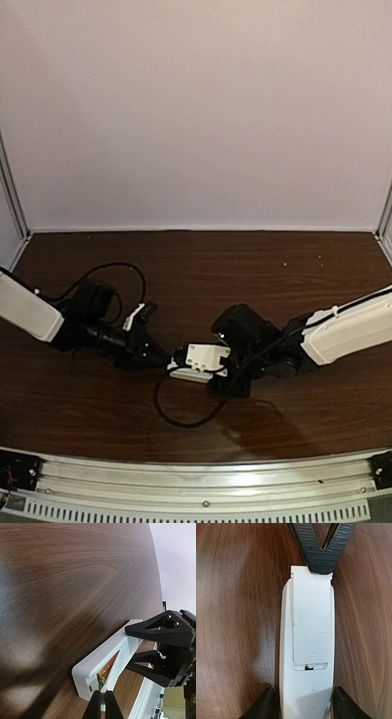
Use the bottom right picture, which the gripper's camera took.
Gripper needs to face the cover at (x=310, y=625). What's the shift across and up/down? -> Roughly 3 mm right and 51 mm up.
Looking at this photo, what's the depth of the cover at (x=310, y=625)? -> Roughly 83 mm from the viewpoint.
